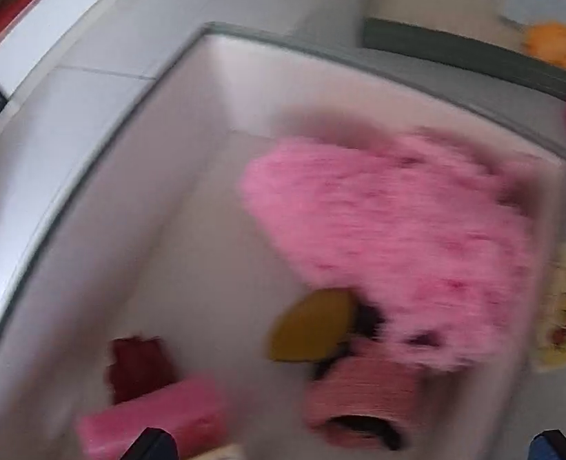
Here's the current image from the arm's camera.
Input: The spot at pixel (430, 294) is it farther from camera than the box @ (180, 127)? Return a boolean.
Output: false
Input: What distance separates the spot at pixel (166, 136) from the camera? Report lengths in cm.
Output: 22.5 cm or so.
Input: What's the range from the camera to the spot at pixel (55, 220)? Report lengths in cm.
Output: It's about 17.1 cm away.
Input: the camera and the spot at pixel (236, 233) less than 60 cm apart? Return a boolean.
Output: true
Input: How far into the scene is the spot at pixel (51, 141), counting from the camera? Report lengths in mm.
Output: The spot at pixel (51, 141) sits about 1085 mm away.
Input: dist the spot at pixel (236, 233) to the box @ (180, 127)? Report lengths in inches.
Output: Estimated: 2.9 in.
